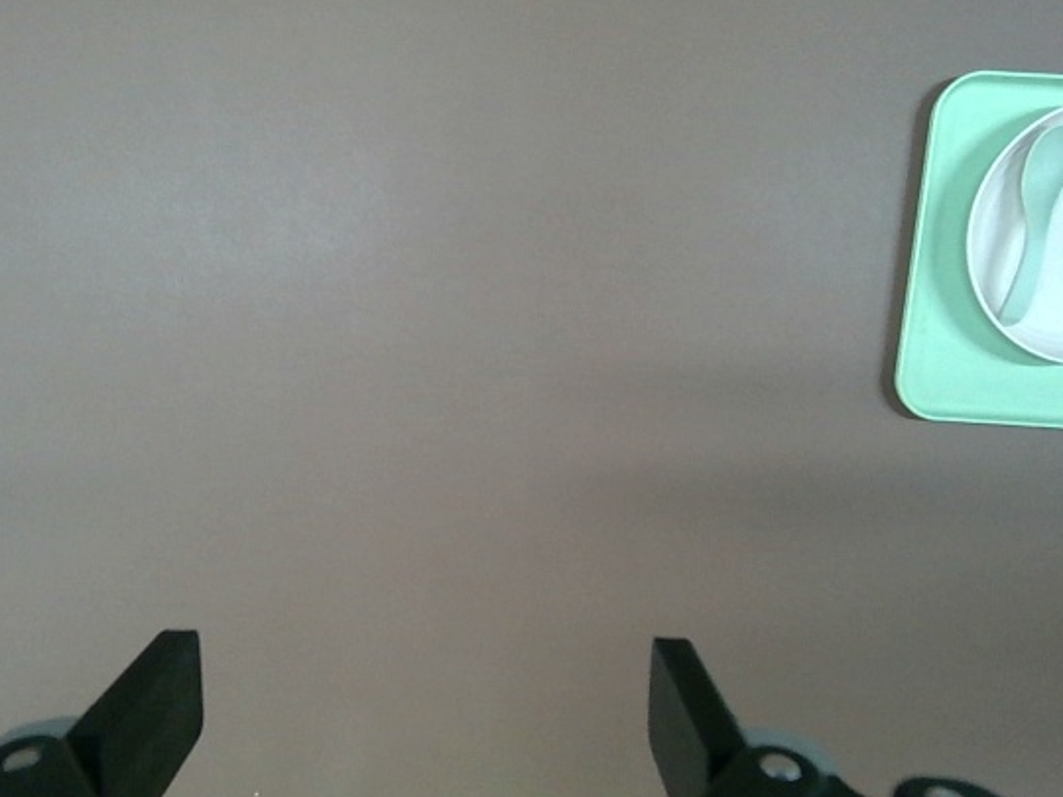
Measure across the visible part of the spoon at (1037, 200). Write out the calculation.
Real span ≈ 15.1 cm
Endpoints: (1001, 320), (1061, 124)
Apparent span = √((1061 - 1001)² + (320 - 124)²) = 205 px
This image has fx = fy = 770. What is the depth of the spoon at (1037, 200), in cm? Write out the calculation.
Distance = focal length · real span / apparent span = 770 · 15.1 / 205 = 56.7 cm
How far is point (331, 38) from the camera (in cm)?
58.4
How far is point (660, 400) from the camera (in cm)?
61.5
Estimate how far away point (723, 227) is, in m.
0.597
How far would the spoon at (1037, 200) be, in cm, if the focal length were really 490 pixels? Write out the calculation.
Distance = focal length · real span / apparent span = 490 · 15.1 / 205 = 36.1 cm
